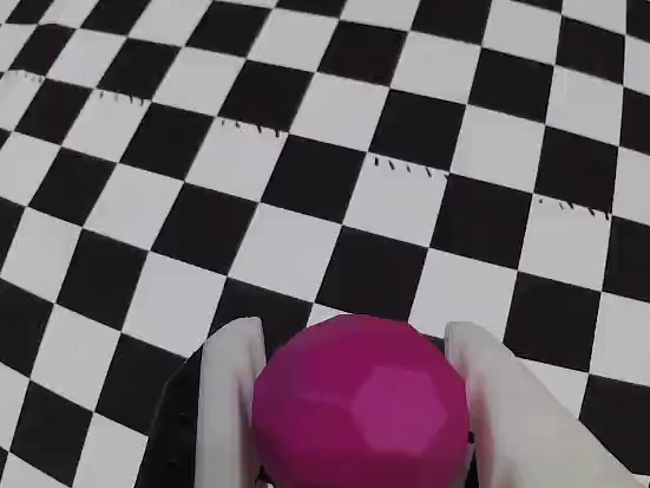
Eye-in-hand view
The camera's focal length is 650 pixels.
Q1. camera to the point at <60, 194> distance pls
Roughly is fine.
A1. Close to 0.15m.

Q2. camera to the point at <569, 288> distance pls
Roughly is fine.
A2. Close to 0.13m.

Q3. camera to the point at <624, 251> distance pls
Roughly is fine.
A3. Close to 0.14m.

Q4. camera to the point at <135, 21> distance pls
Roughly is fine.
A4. Close to 0.18m.

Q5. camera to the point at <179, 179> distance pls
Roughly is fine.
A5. Close to 0.15m.

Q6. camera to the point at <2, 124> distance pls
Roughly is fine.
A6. Close to 0.16m.

